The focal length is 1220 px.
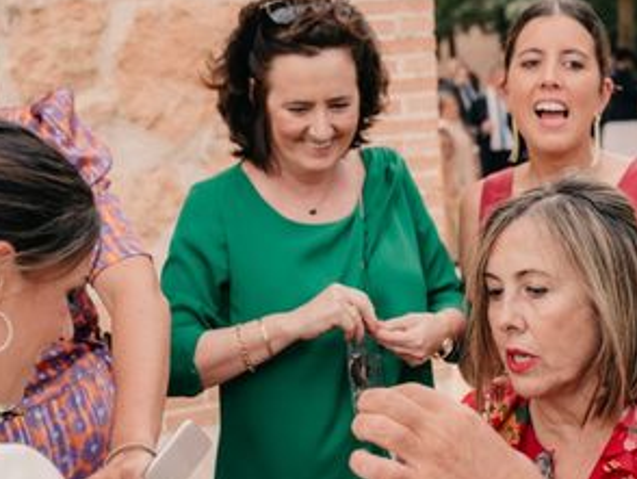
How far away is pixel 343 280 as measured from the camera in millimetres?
3171

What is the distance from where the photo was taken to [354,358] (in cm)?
306

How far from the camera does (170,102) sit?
5371 millimetres

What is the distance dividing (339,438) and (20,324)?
1478 millimetres

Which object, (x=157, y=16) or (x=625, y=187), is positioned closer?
(x=625, y=187)

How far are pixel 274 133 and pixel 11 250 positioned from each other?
1604 mm

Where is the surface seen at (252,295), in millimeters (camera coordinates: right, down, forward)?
(-171, 146, 3157)

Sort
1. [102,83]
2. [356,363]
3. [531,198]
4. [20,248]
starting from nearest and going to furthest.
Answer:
[20,248] < [531,198] < [356,363] < [102,83]

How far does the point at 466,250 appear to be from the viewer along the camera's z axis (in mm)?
3594

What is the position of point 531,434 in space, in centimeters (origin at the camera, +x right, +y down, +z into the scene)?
(41, 38, 234)

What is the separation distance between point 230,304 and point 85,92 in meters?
2.33

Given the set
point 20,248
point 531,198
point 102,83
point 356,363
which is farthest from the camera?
point 102,83

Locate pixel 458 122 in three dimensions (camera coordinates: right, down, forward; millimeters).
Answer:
(1618, -1350, 14168)

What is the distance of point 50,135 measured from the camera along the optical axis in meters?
2.70

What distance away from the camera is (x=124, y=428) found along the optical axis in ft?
8.42

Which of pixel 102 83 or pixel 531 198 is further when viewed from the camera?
pixel 102 83

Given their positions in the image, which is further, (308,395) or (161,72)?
(161,72)

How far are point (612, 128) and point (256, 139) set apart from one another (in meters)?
11.0

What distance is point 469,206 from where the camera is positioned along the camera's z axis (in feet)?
12.0

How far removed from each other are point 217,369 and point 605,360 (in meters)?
1.11

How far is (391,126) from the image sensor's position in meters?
5.74

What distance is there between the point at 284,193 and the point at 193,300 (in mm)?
381

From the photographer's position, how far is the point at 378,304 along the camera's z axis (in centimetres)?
319
